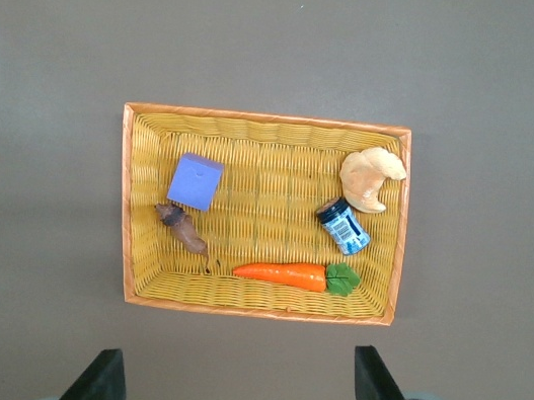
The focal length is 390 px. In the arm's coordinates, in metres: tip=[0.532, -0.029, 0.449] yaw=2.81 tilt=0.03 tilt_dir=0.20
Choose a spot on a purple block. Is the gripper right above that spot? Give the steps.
Purple block: at (198, 173)
Spot straight below the gripper: (264, 211)
Error right in the picture ≈ -0.086 m
Error up in the picture ≈ 0.061 m
Picture right, in the arm's axes = (cos(yaw), sin(yaw)) = (cos(2.81), sin(2.81)) = (-0.946, 0.326)
Picture up, in the arm's axes = (-sin(yaw), cos(yaw)) = (-0.326, -0.946)
Move = error right × picture right + error up × picture up = -0.086 × (-0.946, 0.326) + 0.061 × (-0.326, -0.946) = (0.061, -0.086) m
Goal = tip + move = (0.532, -0.029) + (0.061, -0.086) = (0.593, -0.115) m
Length of the move = √(0.061² + (-0.086)²) = 0.105 m
Lined up (within 0.02 m)? 0.105 ≥ 0.02, so no
